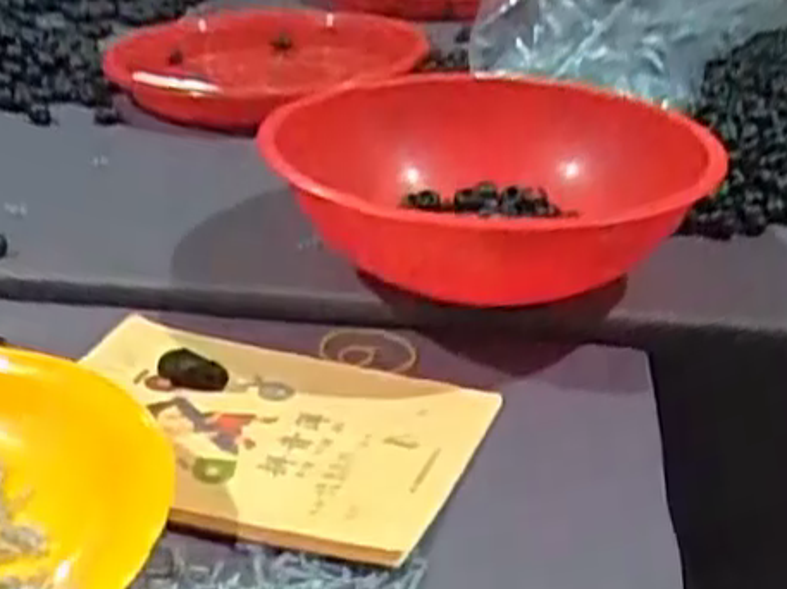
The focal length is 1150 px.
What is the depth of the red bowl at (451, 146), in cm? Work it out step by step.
Opposite edges: (263, 158), (729, 158)
Real size: about 26.1 cm
Size in the image = 729 - 263 = 466 px
Depth = focal length * real size / size in the image = 1150 * 26.1 / 466 = 64.4 cm
